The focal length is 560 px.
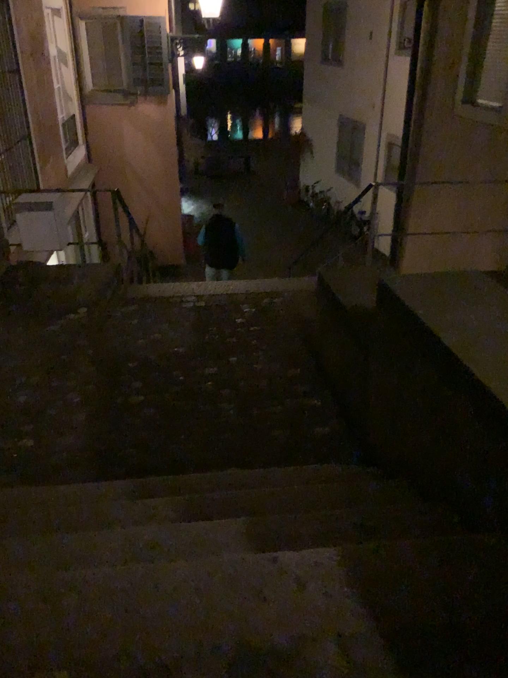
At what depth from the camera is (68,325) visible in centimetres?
439

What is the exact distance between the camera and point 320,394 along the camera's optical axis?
3480 mm

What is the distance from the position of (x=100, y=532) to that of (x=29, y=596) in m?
0.44

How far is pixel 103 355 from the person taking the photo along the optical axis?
3.96 meters

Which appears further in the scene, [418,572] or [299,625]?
[418,572]

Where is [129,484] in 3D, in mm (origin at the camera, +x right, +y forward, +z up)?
(-547, 2490, -679)

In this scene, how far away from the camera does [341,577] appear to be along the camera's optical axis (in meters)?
1.56

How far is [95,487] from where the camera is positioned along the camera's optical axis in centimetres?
245

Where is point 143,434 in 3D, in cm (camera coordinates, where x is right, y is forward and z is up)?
(-62, 316, -58)

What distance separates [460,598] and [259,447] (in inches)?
63.6

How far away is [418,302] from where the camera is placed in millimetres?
2330

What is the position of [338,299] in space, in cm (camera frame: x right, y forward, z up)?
(50, 326, 19)

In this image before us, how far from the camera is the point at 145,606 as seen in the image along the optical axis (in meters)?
1.49

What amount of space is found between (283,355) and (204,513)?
1.93m

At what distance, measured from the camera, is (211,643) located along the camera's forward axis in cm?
138

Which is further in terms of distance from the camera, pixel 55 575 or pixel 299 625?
pixel 55 575

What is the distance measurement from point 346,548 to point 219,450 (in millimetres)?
1418

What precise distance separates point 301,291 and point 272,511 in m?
3.09

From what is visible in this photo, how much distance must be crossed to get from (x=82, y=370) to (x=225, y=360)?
96 cm

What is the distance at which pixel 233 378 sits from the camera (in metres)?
3.65
